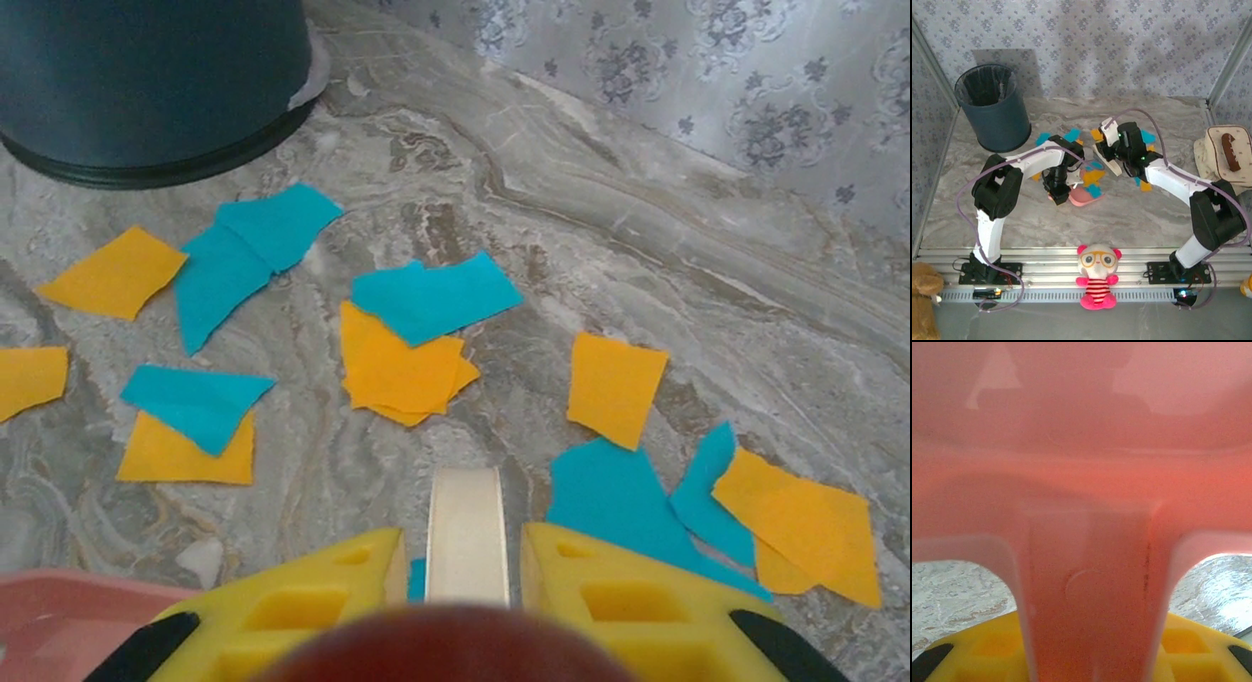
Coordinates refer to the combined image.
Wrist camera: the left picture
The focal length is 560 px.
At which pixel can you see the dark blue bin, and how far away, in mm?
[142, 72], 314 mm

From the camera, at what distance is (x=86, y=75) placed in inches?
12.13

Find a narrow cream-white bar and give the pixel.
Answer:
(465, 522)

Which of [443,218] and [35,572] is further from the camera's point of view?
[443,218]

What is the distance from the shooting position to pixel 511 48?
0.451 meters

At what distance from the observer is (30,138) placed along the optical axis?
351mm

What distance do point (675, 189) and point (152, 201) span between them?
0.353 metres

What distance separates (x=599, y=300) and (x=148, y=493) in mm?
257

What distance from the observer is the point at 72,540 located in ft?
0.793

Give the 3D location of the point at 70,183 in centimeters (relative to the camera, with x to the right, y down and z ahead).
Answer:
(-25.6, -10.5, 36.4)

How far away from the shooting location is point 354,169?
384 millimetres

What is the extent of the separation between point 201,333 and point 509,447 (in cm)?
17.8

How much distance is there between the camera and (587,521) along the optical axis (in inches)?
10.07

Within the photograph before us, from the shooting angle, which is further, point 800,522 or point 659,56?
point 659,56

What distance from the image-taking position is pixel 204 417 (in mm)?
275

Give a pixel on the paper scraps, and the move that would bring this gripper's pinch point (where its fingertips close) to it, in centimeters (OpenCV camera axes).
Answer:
(406, 373), offset (-2.8, -1.9, 20.0)

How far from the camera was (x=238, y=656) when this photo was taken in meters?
0.059

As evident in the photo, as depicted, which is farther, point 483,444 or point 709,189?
point 709,189

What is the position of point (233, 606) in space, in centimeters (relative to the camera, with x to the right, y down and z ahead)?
(-2.7, 3.2, 6.6)

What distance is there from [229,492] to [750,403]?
0.267m
